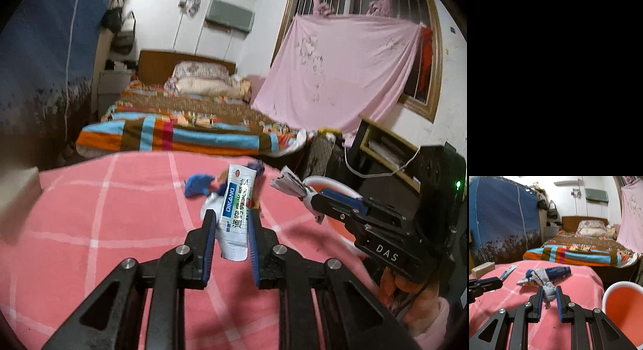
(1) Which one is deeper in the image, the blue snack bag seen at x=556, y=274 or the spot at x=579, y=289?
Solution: The blue snack bag seen at x=556, y=274.
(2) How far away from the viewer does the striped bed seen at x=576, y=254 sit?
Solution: 68.0 centimeters.
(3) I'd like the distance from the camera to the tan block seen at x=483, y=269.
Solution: 29.2 centimeters.
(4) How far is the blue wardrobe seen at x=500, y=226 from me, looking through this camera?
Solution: 81.7 centimeters.
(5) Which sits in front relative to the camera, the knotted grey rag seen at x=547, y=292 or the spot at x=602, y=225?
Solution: The knotted grey rag seen at x=547, y=292.
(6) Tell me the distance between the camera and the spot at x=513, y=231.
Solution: 103.6 centimeters.
